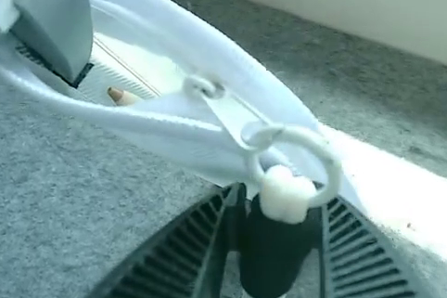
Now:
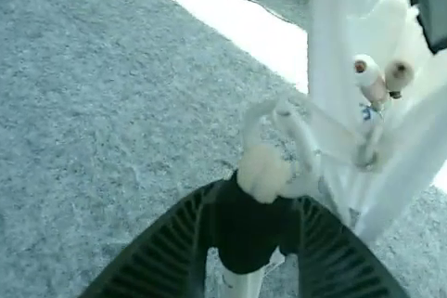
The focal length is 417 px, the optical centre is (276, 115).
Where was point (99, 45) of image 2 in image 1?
[87, 179]
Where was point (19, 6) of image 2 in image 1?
[5, 149]
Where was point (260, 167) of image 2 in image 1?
moved
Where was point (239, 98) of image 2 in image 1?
hidden
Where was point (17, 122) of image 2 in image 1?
[12, 292]
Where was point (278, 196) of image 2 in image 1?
moved
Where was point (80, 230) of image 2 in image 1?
out of view
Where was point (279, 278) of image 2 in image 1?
out of view
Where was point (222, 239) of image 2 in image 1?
on the gripper
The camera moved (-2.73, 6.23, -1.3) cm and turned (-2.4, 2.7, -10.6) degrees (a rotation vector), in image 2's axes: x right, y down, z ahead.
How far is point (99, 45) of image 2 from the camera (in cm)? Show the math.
Same point in image 1: (87, 179)
Lens distortion: small
With the camera's turn undone = (87, 179) rotated by (2.4, -2.7, 10.6) degrees = (56, 124)
Disparity in y = 124 − 45 = 79 px
Pixels from centre = 124 − 115 = 9 px
Depth = (focal length × move down − pixels from centre × move ahead) / disparity = (417 × 6.23 − 9 × (-1.3)) / 79 = (2597.91 − (-11.7)) / 79 = 2609.61 / 79 = 33.0 cm
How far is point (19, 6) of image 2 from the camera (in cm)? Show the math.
Same point in image 1: (5, 149)
Lens distortion: small
With the camera's turn undone = (5, 149) rotated by (2.4, -2.7, 10.6) degrees = (-24, 79)
Disparity in y = 79 − 6 = 73 px
Pixels from centre = 79 − 115 = -36 px
Depth = (focal length × move down − pixels from centre × move ahead) / disparity = (417 × 6.23 − (-36) × (-1.3)) / 73 = (2597.91 − 46.8) / 73 = 2551.11 / 73 = 34.9 cm
